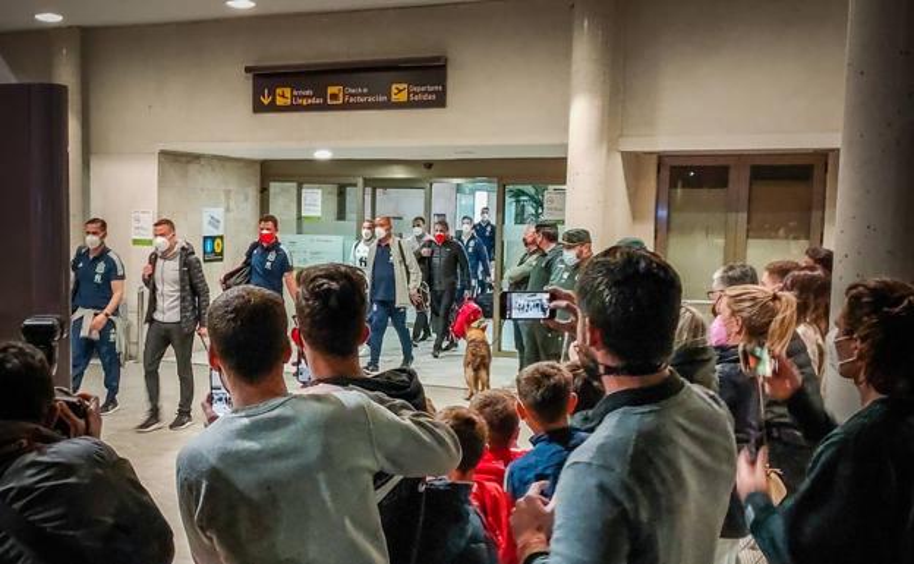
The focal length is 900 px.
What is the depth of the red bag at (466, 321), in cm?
725.8
